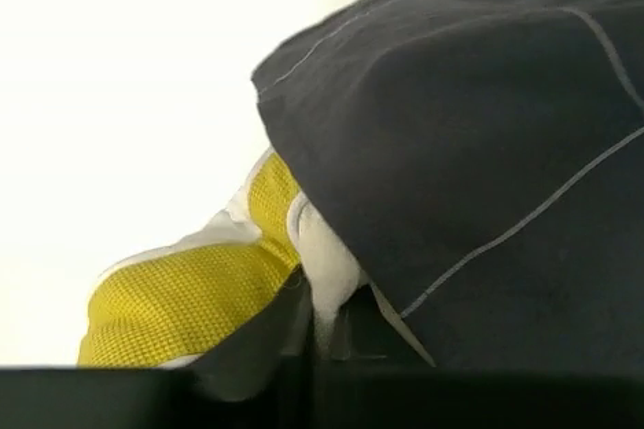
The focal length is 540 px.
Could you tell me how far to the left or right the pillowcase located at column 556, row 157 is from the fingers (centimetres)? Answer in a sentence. The arm's lateral step to align the jaws with the pillowcase located at column 556, row 157 is 6.9 cm right.
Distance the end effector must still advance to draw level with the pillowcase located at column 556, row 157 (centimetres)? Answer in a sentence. The along-axis distance from the fingertips to the pillowcase located at column 556, row 157 works out to 3.3 cm.
